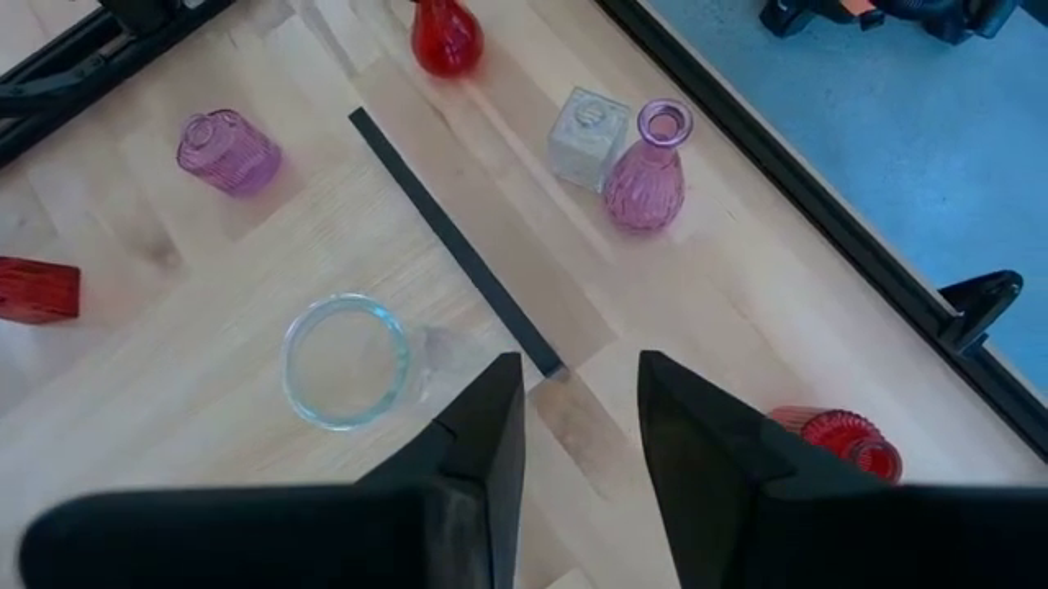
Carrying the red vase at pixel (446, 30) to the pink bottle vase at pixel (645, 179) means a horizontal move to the right in the frame.
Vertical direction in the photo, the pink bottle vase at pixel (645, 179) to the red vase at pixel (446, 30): up.
